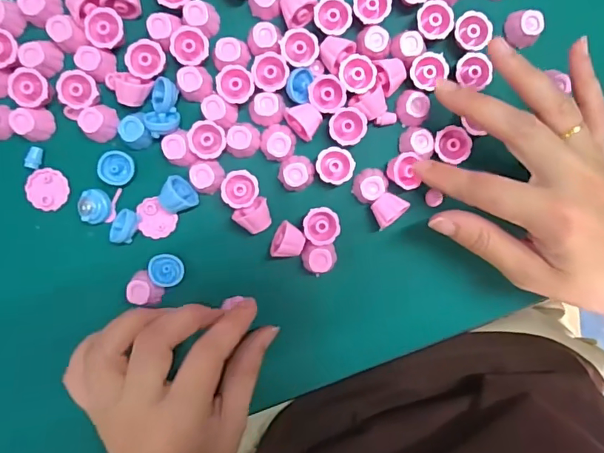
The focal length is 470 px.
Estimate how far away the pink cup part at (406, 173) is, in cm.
26.7
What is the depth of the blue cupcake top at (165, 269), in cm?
27.0
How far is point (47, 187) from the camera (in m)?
0.266
